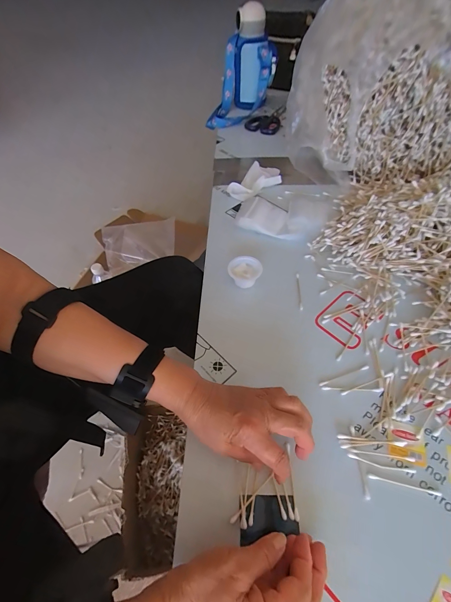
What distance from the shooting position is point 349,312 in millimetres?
425

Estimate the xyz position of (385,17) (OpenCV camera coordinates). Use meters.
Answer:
(0.257, -0.455, 0.486)

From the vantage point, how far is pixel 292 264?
0.488 metres

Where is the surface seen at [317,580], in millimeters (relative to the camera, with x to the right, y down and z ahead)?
(79, 242, 230)

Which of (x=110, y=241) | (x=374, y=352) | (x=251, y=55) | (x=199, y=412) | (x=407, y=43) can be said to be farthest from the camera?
(x=110, y=241)

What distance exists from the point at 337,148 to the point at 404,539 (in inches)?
24.89

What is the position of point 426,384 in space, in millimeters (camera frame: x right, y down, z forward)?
(254, 107, 353)

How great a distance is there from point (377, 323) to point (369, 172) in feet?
1.199

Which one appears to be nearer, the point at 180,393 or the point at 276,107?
the point at 180,393

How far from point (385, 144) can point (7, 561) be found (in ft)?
2.596

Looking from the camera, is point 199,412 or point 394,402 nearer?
point 199,412

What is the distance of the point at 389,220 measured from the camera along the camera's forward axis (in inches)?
17.95

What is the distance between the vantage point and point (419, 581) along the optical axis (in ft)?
0.817

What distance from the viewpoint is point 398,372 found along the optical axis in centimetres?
36.5

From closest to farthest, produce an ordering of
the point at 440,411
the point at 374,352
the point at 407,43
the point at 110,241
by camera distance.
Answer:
the point at 440,411 < the point at 374,352 < the point at 407,43 < the point at 110,241

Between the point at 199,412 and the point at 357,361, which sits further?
the point at 357,361

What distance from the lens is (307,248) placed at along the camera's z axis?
0.506 meters

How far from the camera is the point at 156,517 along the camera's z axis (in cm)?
58.7

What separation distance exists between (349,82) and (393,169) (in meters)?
0.181

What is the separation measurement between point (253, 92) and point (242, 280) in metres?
0.674

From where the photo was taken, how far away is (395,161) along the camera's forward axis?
1.895 ft

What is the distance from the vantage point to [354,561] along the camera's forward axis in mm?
262

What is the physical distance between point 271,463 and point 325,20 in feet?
2.423
